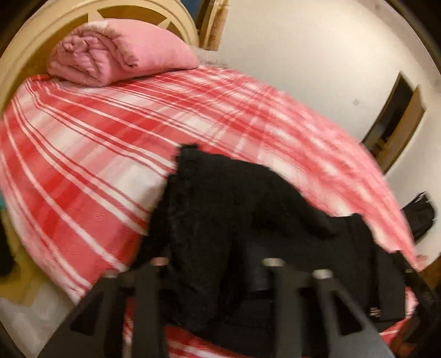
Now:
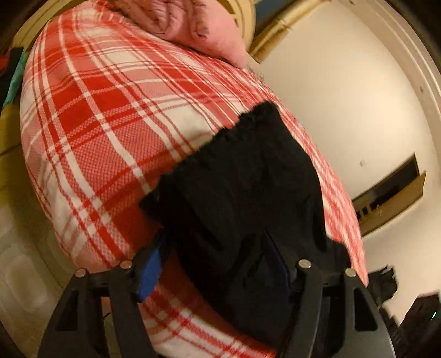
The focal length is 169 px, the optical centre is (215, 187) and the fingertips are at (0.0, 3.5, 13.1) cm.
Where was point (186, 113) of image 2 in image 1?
[132, 173]
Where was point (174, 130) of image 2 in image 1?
[125, 200]
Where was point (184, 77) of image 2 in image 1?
[126, 125]
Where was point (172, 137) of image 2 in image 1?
[126, 208]
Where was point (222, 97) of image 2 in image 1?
[172, 123]
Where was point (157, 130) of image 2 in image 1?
[111, 208]
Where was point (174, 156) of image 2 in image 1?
[132, 227]
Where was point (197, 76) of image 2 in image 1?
[140, 114]
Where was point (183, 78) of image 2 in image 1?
[125, 127]
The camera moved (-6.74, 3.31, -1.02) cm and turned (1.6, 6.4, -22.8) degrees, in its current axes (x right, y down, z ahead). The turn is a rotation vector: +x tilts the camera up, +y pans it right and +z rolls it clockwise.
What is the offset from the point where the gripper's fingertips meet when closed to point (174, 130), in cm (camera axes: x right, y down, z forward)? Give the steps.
Match in image 1: (125, 200)
Lens distortion: too large to triangulate
Depth by eye ≈ 15.6 cm
Right of the camera ≈ -4.0 cm
Down from the camera ≈ -5.6 cm
From the fingertips = (right, down, depth) − fingertips = (-4.0, -5.6, 15.6) − (0.0, 3.5, 13.1) = (-4.0, -9.1, 2.5) cm
Between the fingers? no
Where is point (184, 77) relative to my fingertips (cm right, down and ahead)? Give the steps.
Match in image 1: (126, 125)
Lens distortion: too large to triangulate
Depth by eye ≈ 22.5 cm
Right of the camera ≈ -4.9 cm
Down from the camera ≈ -17.7 cm
From the fingertips = (right, down, depth) − fingertips = (-4.9, -17.7, 22.5) − (0.0, 3.5, 13.1) = (-4.9, -21.2, 9.4) cm
Between the fingers? no
